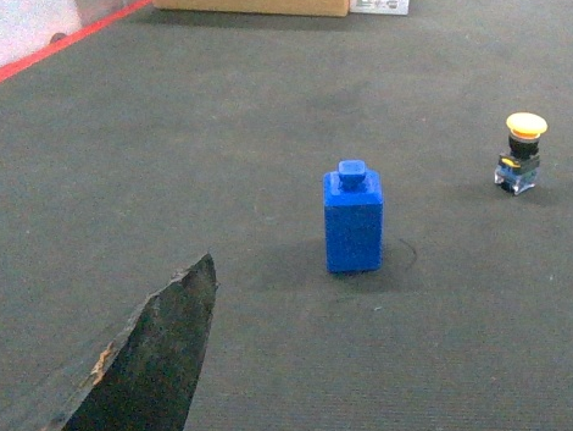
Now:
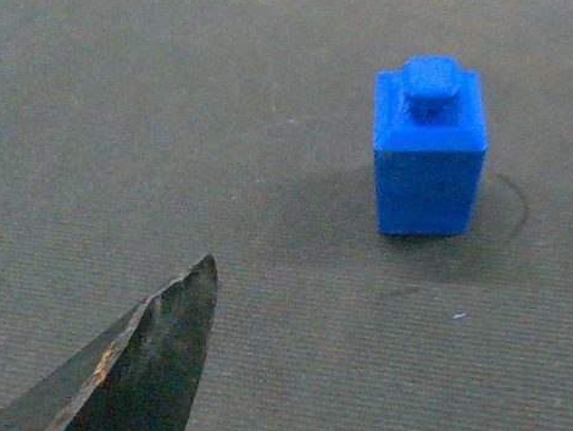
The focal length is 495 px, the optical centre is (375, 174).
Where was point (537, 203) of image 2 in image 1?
[421, 252]
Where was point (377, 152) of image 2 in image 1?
[326, 208]
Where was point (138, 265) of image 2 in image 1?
hidden
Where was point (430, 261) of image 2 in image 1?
[359, 283]
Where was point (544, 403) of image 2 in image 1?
[427, 345]
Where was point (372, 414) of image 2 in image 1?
[328, 358]
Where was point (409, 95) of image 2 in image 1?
[341, 177]
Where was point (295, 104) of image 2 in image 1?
[270, 209]
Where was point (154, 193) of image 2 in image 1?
[181, 260]
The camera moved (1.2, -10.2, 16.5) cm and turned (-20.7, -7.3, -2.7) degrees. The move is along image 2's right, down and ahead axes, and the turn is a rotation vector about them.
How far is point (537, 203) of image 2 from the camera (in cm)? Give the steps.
Same point in image 1: (421, 252)
Lens distortion: small
With the camera's turn undone = (421, 252) rotated by (20.7, 7.3, 2.7) degrees = (488, 74)
Parallax in y = 74 − 203 = -129 px
Pixels from centre = 74 − 174 = -100 px
Depth = (focal length × move down − pixels from centre × move ahead) / parallax = (495 × (-10.2) − (-100) × 16.5) / (-129) = (-5049 − (-1650)) / (-129) = -3399 / (-129) = 26.3 cm
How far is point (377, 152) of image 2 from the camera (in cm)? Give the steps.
Same point in image 1: (326, 208)
Lens distortion: small
With the camera's turn undone = (326, 208) rotated by (20.7, 7.3, 2.7) degrees = (392, 24)
Parallax in y = 24 − 152 = -128 px
Pixels from centre = 24 − 174 = -150 px
Depth = (focal length × move down − pixels from centre × move ahead) / parallax = (495 × (-10.2) − (-150) × 16.5) / (-128) = (-5049 − (-2475)) / (-128) = -2574 / (-128) = 20.1 cm
